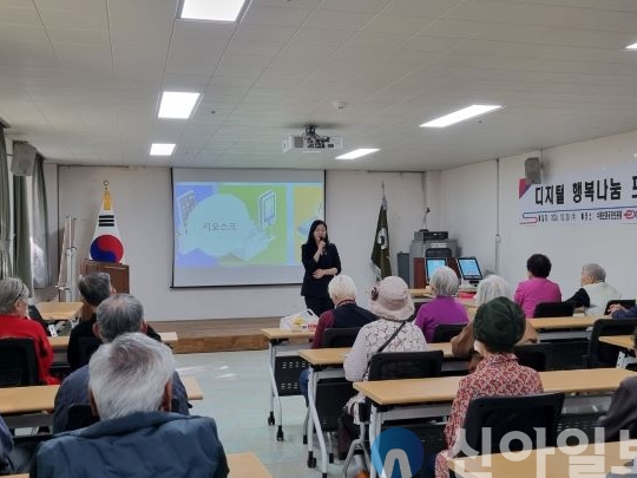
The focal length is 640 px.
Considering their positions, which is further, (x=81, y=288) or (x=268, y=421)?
(x=268, y=421)

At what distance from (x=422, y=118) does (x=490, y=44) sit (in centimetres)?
249

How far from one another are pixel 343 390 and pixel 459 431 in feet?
5.37

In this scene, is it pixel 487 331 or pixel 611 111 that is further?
pixel 611 111

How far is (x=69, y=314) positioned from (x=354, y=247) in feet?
21.2

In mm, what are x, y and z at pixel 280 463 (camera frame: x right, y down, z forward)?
(-249, 1456, 4137)

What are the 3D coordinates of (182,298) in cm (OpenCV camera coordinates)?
(-230, 100, 1081)

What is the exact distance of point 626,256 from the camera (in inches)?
280

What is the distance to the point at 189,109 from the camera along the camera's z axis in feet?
19.5

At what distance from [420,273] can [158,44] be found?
7162 millimetres

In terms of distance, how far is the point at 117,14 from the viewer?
3.44 m

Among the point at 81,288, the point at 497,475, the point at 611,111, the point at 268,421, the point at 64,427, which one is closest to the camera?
the point at 497,475

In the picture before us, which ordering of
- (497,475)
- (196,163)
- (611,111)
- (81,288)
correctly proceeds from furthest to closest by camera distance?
1. (196,163)
2. (611,111)
3. (81,288)
4. (497,475)

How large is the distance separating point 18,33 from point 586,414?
376 cm

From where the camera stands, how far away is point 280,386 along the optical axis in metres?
4.88

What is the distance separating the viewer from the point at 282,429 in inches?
187

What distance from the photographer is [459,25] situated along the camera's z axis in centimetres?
362

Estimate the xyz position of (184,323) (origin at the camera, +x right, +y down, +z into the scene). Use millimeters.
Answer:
(-2144, 1361, 10240)

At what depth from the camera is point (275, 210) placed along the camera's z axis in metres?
11.0

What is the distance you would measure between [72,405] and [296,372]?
9.38 ft

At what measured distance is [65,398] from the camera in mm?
2310

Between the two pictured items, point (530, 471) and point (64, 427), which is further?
point (64, 427)

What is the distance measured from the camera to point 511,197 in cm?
933
